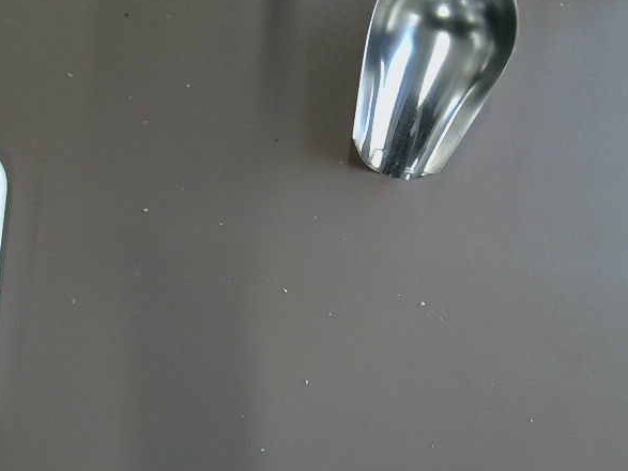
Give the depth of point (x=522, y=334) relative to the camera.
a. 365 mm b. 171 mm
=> a
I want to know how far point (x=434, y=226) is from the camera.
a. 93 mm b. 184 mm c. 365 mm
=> c
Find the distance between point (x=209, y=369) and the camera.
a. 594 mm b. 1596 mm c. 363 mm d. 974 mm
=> c
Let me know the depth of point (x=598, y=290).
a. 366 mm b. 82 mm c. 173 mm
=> a
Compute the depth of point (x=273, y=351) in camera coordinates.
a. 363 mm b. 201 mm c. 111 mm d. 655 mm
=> a
